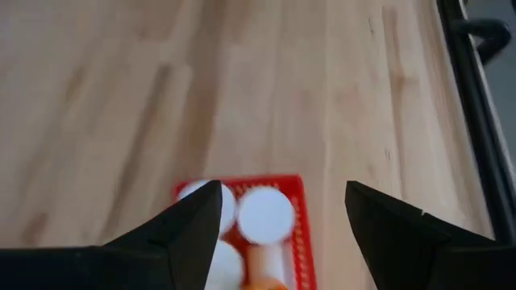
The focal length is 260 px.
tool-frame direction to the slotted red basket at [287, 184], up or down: down
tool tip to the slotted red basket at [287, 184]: 12.4 centimeters
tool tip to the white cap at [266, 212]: 10.5 centimeters
